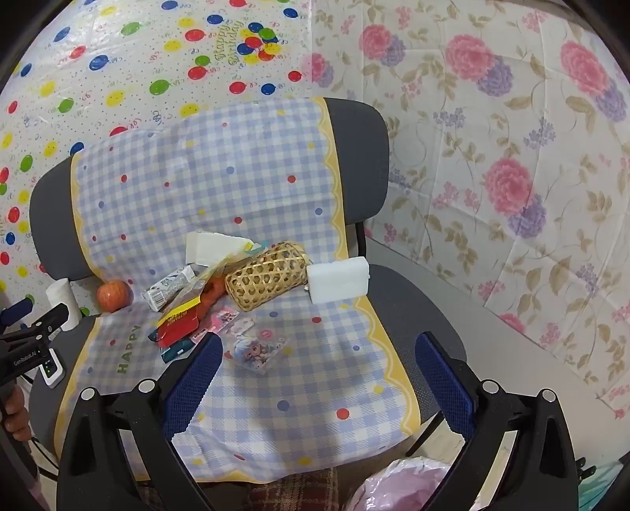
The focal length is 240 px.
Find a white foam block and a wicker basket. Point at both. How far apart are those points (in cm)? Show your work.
White foam block: pixel (339, 279), depth ≈ 40.2 cm
Wicker basket: pixel (268, 275), depth ≈ 38.9 cm
Difference in the image plane ≈ 11.6 cm
Depth difference = 40.2 - 38.9 = 1.3 cm
Distance = √(difference in the image plane² + depth difference²) = √(11.6² + 1.3²) = 11.7 cm
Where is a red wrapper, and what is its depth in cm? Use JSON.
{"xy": [177, 326], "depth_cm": 29.9}
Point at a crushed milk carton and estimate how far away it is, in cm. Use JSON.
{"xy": [169, 289], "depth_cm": 36.9}
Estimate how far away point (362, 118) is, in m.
0.427
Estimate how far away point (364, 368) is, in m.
0.308
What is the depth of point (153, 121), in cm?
42.5
